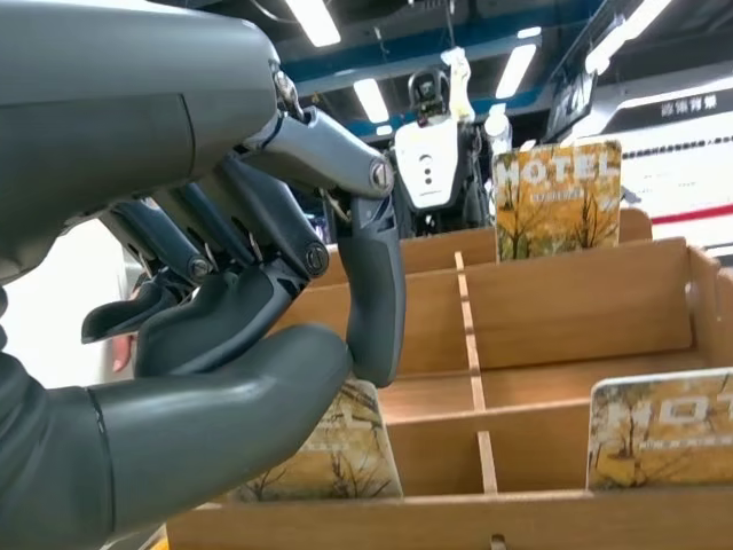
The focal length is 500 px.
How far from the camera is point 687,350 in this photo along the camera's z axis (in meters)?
0.227

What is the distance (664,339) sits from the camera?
0.750ft

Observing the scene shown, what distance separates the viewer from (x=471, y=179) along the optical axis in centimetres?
196.7

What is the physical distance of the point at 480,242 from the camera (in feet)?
0.884

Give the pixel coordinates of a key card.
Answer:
(348, 453)
